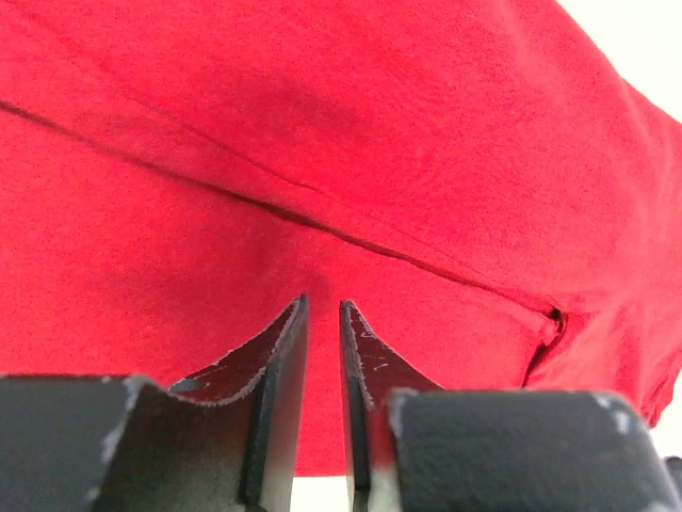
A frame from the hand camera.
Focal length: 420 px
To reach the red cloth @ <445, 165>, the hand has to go right.
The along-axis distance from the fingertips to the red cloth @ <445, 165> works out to 0.063m.
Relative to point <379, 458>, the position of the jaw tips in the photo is higher.
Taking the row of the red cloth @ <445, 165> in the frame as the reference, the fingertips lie below it.
